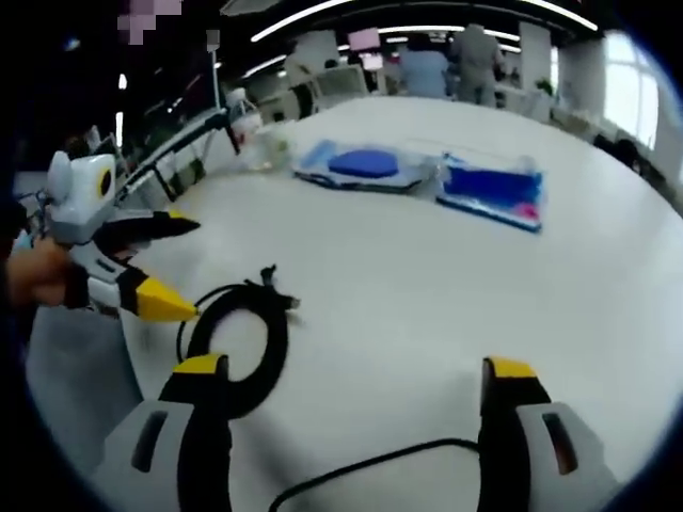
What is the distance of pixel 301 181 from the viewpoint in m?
0.329

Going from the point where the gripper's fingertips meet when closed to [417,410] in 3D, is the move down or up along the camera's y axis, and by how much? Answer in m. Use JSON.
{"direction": "down", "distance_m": 0.037}

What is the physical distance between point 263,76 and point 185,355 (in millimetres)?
5249

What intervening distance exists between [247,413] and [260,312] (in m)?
0.086

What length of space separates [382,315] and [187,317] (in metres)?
0.144

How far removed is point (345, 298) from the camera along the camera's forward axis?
0.179m

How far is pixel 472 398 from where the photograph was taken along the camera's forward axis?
0.109m

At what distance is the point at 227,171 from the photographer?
467 millimetres

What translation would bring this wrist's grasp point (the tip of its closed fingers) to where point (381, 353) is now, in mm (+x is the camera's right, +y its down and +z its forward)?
(9, 8, 16)

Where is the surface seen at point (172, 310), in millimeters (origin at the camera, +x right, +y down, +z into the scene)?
(-121, 35, 115)

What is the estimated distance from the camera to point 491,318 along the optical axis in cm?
14.3

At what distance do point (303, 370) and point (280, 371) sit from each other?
17 mm

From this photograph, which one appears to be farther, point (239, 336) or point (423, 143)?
point (423, 143)

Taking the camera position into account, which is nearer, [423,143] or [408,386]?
[408,386]

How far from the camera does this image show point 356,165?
305mm

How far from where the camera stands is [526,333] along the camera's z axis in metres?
0.127

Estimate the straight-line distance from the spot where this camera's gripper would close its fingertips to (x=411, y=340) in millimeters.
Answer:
35

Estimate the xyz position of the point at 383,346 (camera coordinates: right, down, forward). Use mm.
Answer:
(22, 59, 147)

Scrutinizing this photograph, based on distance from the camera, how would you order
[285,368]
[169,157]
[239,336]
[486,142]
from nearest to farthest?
[285,368], [239,336], [486,142], [169,157]

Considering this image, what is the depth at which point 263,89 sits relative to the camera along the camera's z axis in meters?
3.464

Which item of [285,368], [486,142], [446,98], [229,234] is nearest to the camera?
[285,368]

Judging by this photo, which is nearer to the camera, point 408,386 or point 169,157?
point 408,386

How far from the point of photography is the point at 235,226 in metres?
0.279

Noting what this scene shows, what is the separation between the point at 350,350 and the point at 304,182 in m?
0.260

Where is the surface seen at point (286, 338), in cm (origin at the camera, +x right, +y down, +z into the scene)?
(-4.8, 5.8, 15.6)

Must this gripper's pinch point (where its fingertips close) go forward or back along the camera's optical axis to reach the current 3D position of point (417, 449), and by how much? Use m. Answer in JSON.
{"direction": "back", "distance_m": 0.033}

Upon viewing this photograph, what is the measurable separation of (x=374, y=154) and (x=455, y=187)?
0.148m
